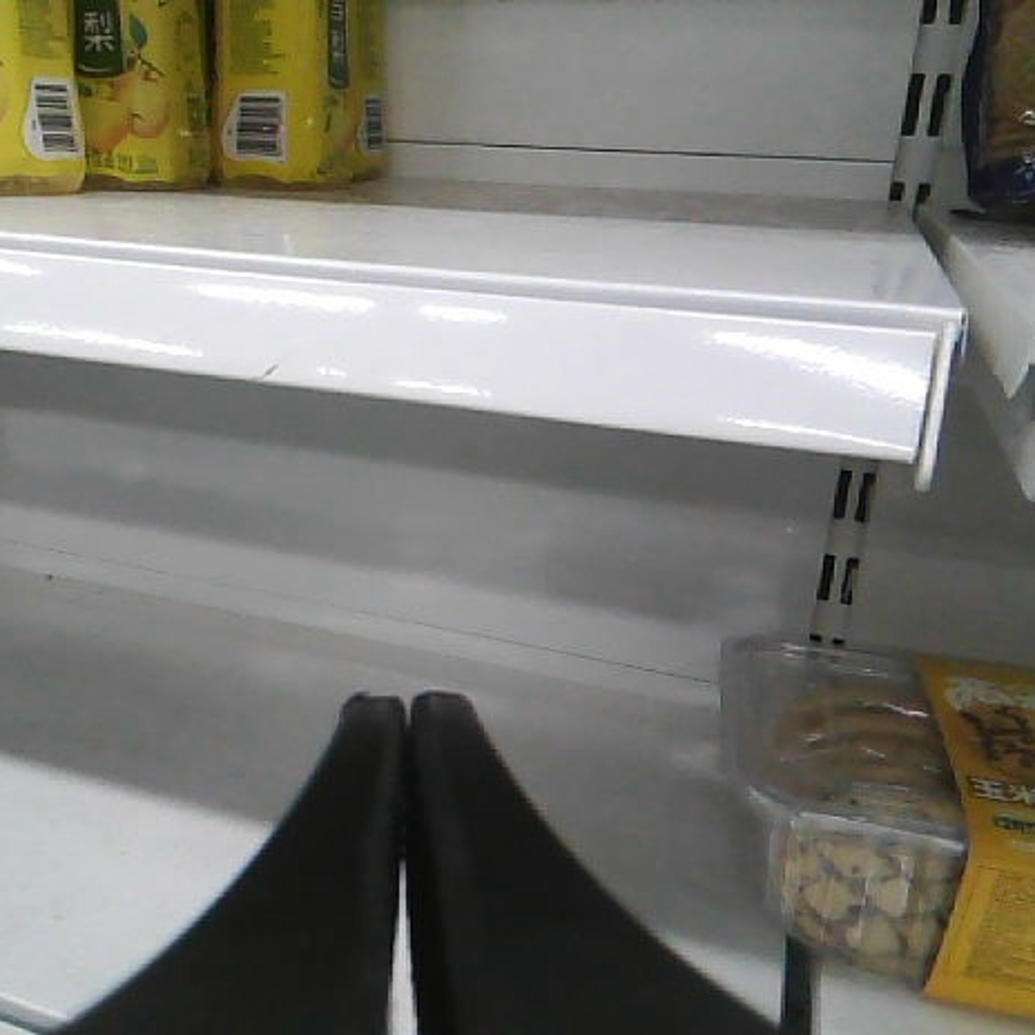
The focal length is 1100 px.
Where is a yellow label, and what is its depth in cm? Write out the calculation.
Position in the image: (1033, 737)
Endpoints: (1019, 670), (1019, 1013)
Size in the image = 1013 − 670 = 343 px
True size ≈ 15.3 cm
Depth = focal length × true size / size in the image = 1100 × 15.3 / 343 = 49.1 cm
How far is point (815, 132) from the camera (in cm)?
54.6
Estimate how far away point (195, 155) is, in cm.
49.9
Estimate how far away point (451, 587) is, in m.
0.697
